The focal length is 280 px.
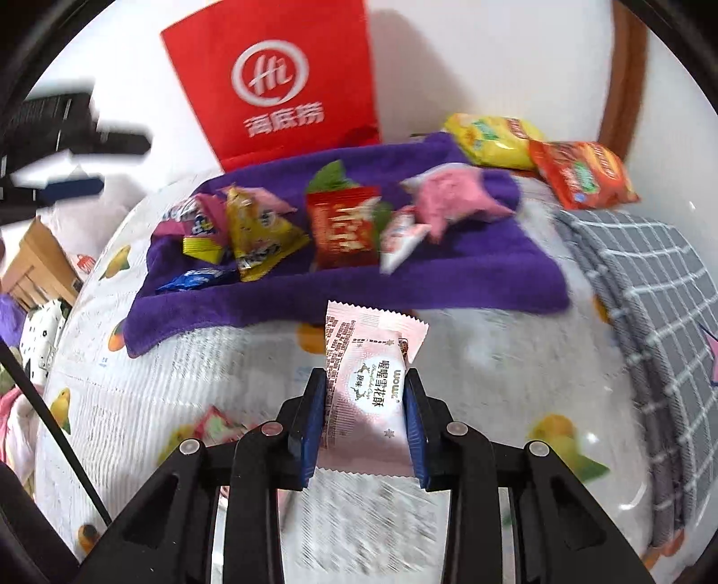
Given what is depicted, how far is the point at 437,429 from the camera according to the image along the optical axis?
7.5cm

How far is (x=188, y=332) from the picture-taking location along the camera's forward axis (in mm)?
202

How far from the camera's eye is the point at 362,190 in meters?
0.199

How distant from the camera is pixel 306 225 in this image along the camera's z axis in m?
0.260

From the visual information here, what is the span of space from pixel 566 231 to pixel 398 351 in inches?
9.21

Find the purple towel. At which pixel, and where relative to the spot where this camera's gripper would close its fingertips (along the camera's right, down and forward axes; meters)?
[404, 279], offset (0.025, -0.054, 0.045)

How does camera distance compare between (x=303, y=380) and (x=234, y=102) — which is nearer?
(x=303, y=380)

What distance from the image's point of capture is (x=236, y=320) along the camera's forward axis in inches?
7.59

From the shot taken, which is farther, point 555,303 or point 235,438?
point 555,303

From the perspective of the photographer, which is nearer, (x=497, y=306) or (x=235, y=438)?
(x=235, y=438)

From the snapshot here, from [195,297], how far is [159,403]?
95 mm

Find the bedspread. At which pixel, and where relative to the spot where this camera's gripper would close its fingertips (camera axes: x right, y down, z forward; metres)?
[135, 404], offset (-0.200, 0.050, 0.038)

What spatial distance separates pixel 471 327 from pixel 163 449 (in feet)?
0.808

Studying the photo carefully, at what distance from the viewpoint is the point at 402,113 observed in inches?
14.21

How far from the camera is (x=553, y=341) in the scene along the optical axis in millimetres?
168

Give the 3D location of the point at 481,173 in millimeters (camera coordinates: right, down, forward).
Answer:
(113, -127, 227)

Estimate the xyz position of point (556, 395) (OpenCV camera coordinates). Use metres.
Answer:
(0.129, 0.060, 0.145)

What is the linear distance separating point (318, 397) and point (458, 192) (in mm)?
175

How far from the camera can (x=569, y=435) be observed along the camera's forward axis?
0.418ft

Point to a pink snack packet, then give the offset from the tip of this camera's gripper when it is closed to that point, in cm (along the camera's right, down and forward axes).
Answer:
(368, 395), offset (0.1, -0.3, -3.0)
